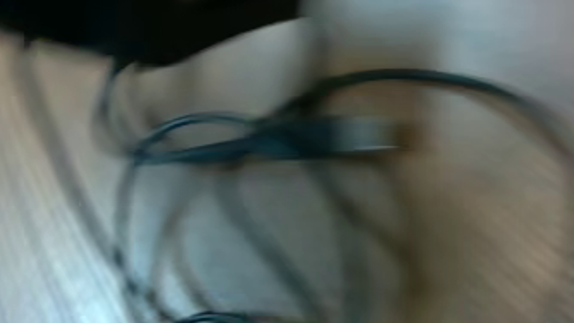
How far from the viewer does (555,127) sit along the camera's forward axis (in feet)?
0.60

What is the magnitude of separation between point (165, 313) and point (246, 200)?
5.9 centimetres

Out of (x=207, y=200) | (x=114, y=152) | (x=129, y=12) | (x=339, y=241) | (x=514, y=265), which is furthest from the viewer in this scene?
(x=114, y=152)

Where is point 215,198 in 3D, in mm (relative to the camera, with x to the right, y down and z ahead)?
(-30, 15, 230)

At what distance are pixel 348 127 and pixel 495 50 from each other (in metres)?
0.06

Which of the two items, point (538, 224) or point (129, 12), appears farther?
point (538, 224)

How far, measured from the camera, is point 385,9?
0.22 m

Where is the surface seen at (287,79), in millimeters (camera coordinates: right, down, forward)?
(0, -33, 230)

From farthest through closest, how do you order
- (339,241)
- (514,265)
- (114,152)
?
(114,152) → (339,241) → (514,265)

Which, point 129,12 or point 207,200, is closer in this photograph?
point 129,12

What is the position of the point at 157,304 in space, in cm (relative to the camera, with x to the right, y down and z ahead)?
(-5.5, 6.1, 23.0)

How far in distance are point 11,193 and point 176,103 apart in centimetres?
11.3

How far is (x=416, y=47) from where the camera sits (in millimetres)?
210

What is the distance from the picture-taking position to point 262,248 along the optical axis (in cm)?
21.5

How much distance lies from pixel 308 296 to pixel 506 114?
92 millimetres

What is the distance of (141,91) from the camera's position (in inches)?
10.40

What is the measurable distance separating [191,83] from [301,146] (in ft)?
0.22

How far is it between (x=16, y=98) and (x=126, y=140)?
0.09 meters

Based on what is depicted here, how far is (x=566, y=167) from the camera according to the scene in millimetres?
178

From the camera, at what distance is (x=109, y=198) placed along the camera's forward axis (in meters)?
0.26

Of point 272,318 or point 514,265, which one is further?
point 272,318

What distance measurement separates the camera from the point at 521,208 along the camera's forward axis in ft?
0.59

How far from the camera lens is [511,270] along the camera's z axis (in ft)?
0.58
